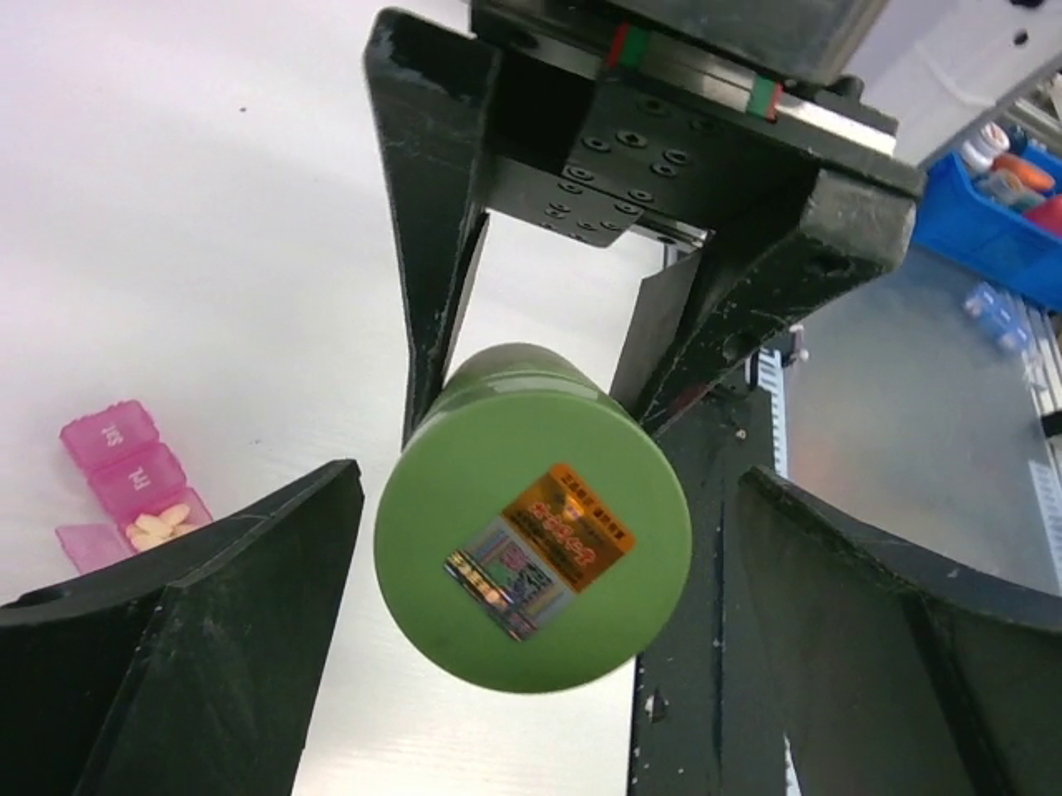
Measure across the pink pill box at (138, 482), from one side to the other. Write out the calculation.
Actual size ≈ 3.0 cm
Opposite edges: (127, 460), (153, 512)
Size in pixels = √((153 - 127)² + (512 - 460)²) = 58 px
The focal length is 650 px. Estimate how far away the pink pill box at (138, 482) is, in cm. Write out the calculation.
Distance = focal length × actual size / size in pixels = 650 × 3.0 / 58 = 33.6 cm
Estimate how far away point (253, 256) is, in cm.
43.4
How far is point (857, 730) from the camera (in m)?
0.09
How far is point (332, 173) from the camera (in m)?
0.49
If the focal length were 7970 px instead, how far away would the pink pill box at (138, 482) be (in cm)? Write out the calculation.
Distance = focal length × actual size / size in pixels = 7970 × 3.0 / 58 = 412.2 cm
